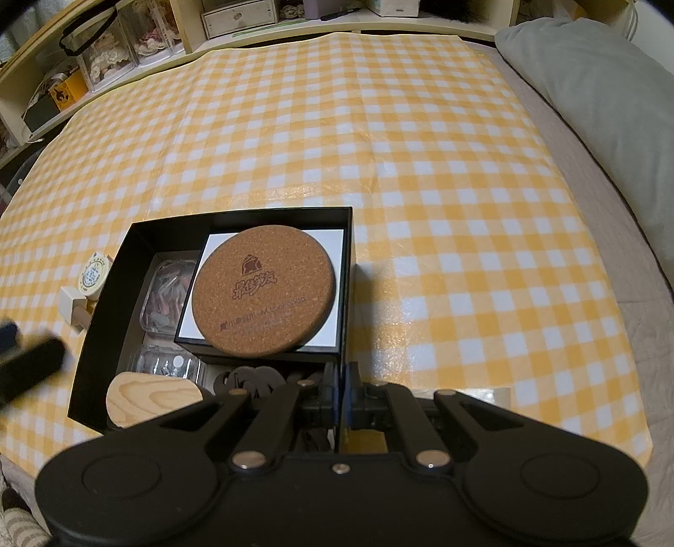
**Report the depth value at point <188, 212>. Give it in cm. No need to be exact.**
Maybe 31 centimetres.

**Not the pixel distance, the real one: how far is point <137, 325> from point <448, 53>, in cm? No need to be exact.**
62 centimetres

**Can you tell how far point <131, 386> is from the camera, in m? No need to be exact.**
It's 0.18 metres away.

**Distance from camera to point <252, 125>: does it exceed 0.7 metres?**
No

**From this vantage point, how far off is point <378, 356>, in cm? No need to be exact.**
It's roughly 23 centimetres from the lens.

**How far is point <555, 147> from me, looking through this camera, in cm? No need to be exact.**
Depth: 33 centimetres.

